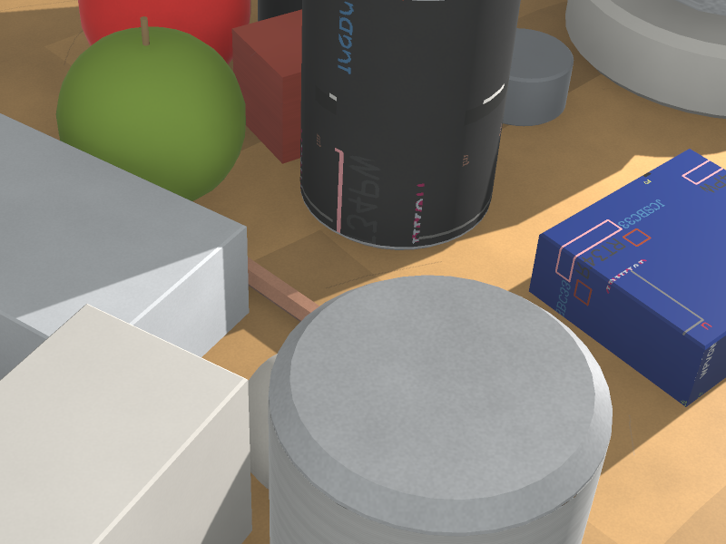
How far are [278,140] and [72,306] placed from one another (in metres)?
0.14

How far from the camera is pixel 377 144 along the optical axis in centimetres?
40.8

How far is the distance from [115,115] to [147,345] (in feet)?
0.42

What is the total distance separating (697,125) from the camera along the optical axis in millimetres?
513

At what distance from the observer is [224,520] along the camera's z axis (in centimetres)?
32.5

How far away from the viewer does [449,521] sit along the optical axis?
20.7 cm

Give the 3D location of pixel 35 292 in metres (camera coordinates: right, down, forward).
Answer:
(-0.098, 0.006, 0.360)

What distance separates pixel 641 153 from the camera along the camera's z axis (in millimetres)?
496

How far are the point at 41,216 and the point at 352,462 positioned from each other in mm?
208

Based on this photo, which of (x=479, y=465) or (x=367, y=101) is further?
(x=367, y=101)

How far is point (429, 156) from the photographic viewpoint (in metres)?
0.41

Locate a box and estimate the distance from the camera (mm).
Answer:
[648, 274], 397 mm

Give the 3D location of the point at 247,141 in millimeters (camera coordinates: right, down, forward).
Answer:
(-47, -53, 490)

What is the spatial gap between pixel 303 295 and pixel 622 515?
129 mm

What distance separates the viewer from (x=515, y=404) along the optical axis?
22.4cm

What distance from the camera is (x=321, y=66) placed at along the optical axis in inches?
15.88

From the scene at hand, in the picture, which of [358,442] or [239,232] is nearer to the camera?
[358,442]
